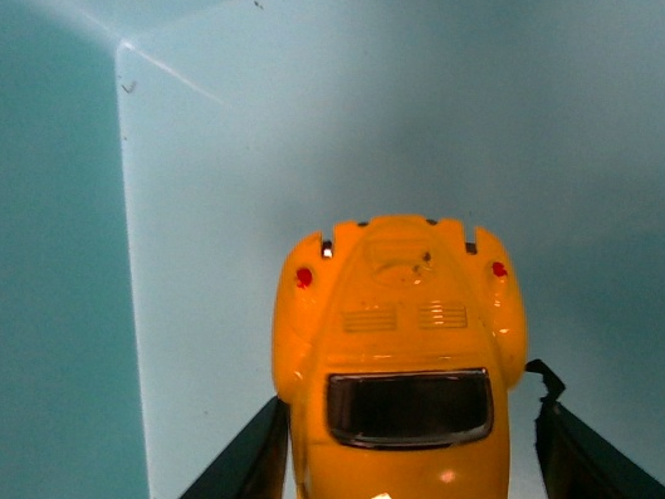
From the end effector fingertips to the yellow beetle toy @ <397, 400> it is 0.02 meters.
